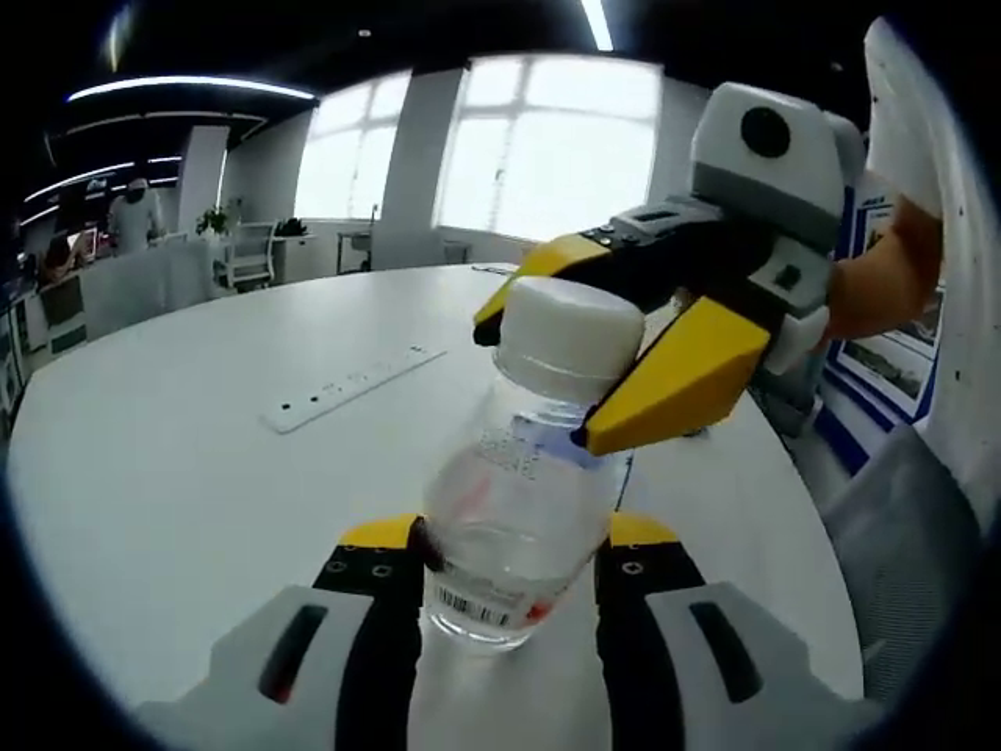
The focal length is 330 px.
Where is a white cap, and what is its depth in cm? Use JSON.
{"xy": [576, 332], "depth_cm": 6.3}
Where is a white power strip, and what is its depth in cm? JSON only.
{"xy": [352, 388], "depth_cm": 34.0}
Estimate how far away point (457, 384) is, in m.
0.403
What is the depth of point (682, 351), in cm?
6.3
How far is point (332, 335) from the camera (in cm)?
46.8
